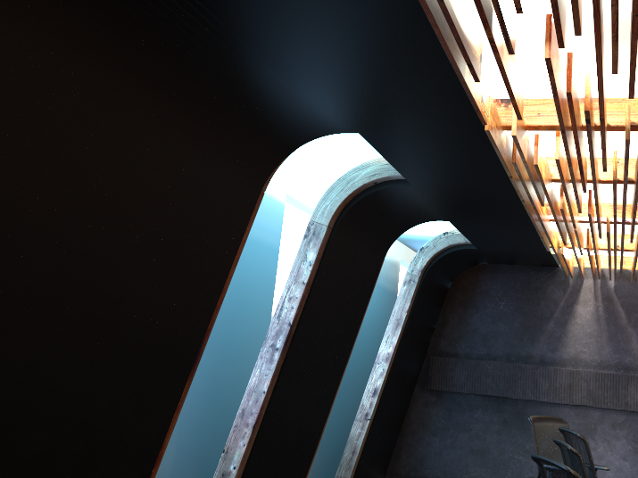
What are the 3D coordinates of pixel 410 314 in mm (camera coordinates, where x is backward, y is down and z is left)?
(-9651, 912, -1116)

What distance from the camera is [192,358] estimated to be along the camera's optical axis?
5162 mm

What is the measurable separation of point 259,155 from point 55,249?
1.63 meters

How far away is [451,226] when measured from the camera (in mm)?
11189

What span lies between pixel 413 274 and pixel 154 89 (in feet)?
20.3

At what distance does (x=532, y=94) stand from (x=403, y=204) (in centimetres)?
198

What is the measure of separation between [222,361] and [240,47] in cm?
425

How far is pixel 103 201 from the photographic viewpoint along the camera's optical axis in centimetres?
389

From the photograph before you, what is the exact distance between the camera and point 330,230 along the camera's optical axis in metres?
6.61

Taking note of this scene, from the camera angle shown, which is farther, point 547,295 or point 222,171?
point 547,295

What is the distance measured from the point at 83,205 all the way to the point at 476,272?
7984 millimetres

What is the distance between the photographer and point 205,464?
24.0ft

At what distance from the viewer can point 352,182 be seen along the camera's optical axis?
6524 millimetres

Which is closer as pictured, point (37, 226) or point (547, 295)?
point (37, 226)

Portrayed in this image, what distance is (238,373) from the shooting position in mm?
7823

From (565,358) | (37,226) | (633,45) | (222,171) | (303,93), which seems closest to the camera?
(633,45)

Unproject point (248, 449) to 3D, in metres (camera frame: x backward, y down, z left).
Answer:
(-6.50, 1.66, 0.55)

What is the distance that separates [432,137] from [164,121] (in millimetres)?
1785

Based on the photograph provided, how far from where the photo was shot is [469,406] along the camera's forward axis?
35.2 ft

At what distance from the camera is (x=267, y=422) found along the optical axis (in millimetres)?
6617

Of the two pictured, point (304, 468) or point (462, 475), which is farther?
point (462, 475)

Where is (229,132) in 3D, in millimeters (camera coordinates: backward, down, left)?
(-4580, -625, 521)

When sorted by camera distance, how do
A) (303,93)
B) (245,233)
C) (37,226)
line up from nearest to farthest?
(37,226), (303,93), (245,233)
